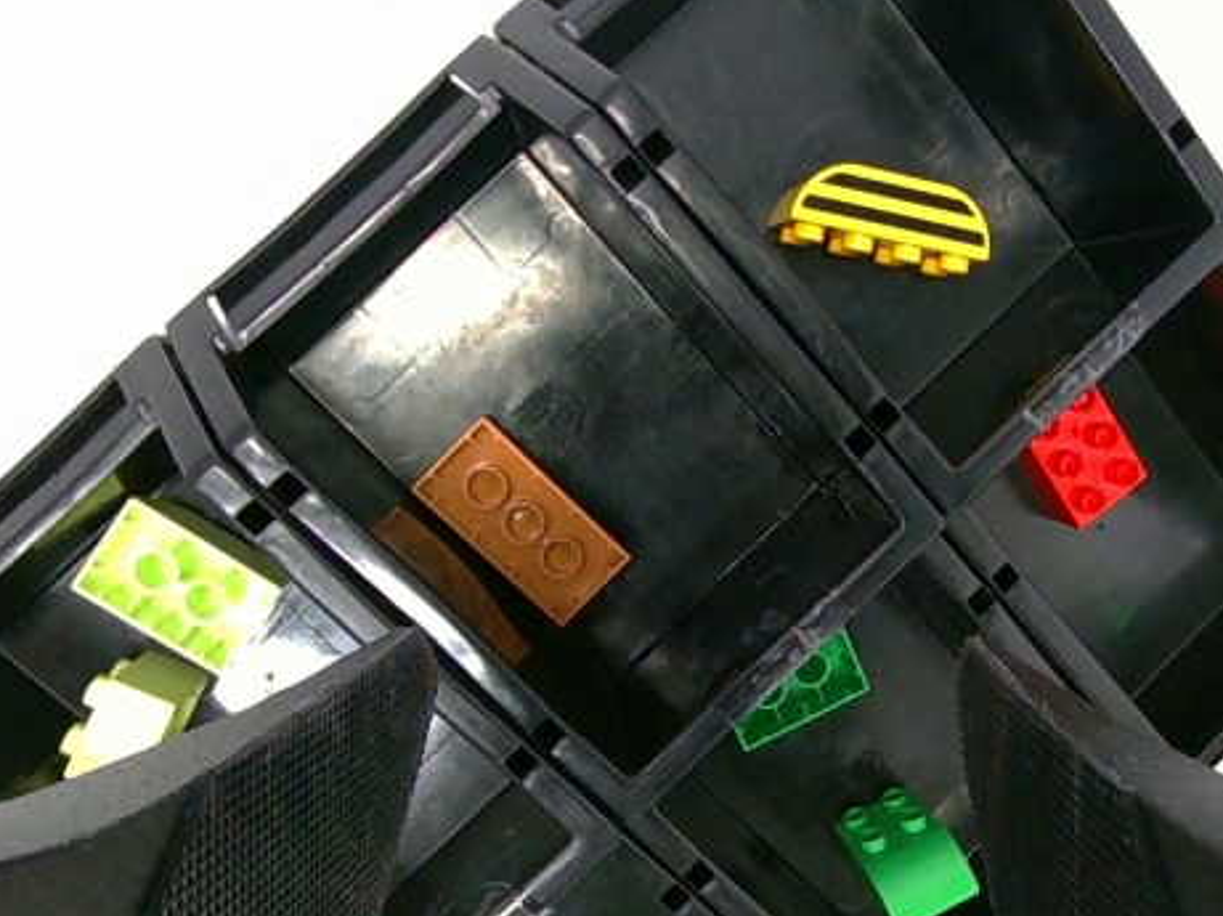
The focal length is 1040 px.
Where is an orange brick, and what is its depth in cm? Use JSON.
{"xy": [489, 492], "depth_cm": 31.9}
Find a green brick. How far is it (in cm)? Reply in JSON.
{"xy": [908, 853], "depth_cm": 35.2}
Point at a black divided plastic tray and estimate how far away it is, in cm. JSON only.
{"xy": [768, 35], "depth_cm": 32.2}
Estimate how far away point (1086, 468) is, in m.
0.356
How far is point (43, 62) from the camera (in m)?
0.285
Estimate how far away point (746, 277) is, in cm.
26.1
